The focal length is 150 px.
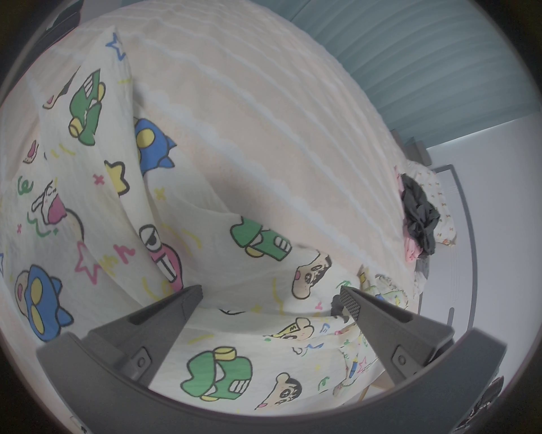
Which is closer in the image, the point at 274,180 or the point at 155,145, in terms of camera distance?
the point at 155,145

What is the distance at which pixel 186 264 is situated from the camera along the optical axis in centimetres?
8.1

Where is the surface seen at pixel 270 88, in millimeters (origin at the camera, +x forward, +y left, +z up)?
(162, 0, 178)

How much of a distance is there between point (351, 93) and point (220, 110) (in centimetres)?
59.7

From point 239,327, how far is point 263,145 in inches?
6.07

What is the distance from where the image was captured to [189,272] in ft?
0.268

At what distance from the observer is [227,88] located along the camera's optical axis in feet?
0.412

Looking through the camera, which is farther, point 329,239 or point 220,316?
point 329,239

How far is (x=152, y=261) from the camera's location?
0.226 feet

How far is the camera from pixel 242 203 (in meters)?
0.116

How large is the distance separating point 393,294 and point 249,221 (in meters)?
0.273

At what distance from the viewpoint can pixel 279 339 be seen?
8.8 centimetres

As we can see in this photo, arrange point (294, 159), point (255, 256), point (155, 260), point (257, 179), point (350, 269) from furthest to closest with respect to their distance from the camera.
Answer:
point (350, 269) > point (294, 159) > point (257, 179) > point (255, 256) > point (155, 260)

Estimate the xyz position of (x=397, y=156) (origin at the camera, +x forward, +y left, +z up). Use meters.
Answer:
(0.658, -0.751, 0.358)

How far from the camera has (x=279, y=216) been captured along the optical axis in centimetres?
13.4

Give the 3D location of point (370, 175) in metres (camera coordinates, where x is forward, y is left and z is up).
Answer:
(0.291, -0.231, 0.095)

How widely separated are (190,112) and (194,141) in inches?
1.27

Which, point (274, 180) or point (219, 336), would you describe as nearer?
point (219, 336)

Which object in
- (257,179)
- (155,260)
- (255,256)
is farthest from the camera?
(257,179)

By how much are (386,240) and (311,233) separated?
0.875 feet

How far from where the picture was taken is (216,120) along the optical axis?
114mm

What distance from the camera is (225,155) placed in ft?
0.376

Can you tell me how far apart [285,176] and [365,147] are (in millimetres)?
313
